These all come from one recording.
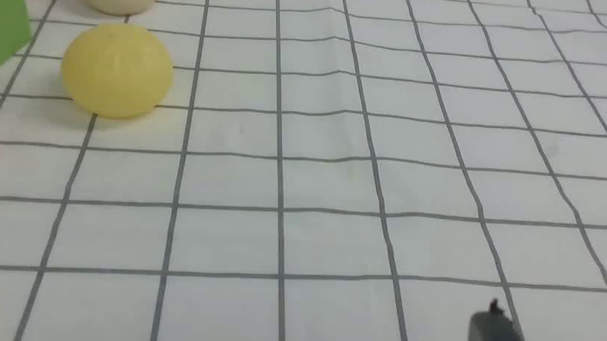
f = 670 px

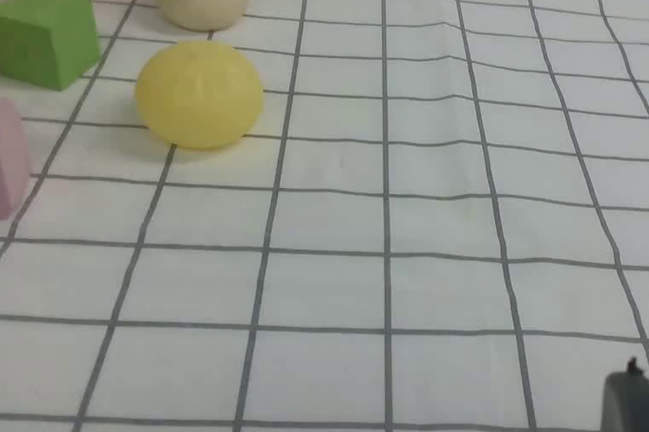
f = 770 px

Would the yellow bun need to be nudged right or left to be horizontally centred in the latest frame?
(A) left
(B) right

(B)

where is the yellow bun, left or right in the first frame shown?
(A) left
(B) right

(A)

